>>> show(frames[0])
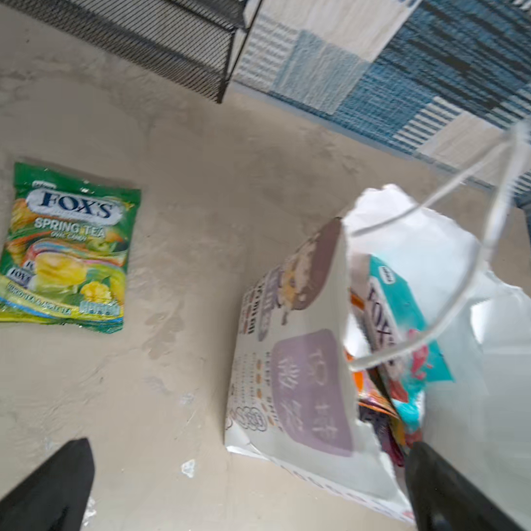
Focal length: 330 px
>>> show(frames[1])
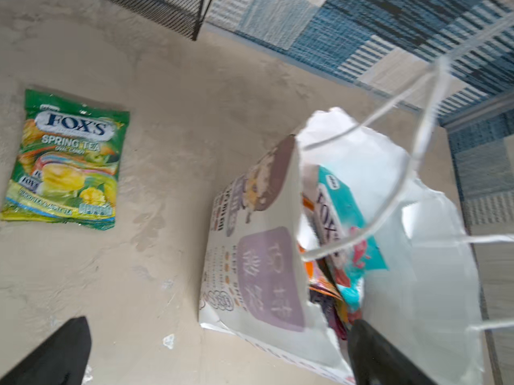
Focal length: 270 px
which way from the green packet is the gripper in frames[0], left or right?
right
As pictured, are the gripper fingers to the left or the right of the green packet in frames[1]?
right
